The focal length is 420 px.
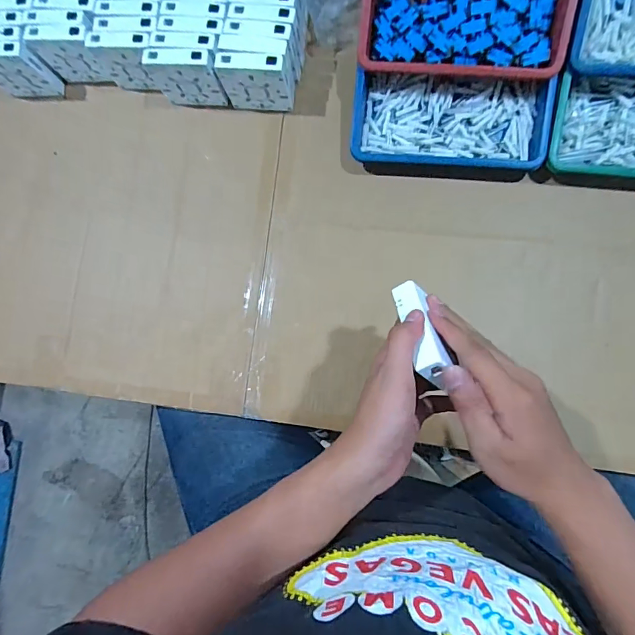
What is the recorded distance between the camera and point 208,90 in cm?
56.2

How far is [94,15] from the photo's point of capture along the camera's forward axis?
0.532 m

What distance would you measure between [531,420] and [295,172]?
0.428m

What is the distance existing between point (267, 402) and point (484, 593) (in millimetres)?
335

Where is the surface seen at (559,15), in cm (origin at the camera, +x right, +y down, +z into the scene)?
(26.9, -33.7, 46.6)

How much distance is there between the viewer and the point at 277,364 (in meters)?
0.556

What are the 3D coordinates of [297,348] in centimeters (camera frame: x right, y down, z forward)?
(-2.7, 4.1, 55.5)

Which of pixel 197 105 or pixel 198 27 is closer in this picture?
pixel 198 27

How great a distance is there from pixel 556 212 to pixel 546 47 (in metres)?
0.186

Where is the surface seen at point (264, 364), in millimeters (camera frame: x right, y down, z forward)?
(-71, 62, 557)

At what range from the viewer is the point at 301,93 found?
58.2 centimetres

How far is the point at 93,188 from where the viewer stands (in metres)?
0.613

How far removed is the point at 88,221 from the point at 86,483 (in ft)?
3.436

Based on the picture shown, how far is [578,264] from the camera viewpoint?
0.514m

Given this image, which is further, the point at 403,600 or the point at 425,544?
the point at 425,544

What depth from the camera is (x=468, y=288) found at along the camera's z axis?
1.748 feet

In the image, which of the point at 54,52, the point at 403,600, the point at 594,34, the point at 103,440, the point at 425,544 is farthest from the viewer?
the point at 103,440

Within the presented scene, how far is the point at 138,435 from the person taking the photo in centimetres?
132.1

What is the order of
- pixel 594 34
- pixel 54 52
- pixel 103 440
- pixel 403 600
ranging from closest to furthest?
1. pixel 403 600
2. pixel 594 34
3. pixel 54 52
4. pixel 103 440

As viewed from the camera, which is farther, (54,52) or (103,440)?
(103,440)

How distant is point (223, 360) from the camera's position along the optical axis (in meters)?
0.564

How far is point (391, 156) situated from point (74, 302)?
0.483m

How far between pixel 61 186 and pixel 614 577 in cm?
76.3
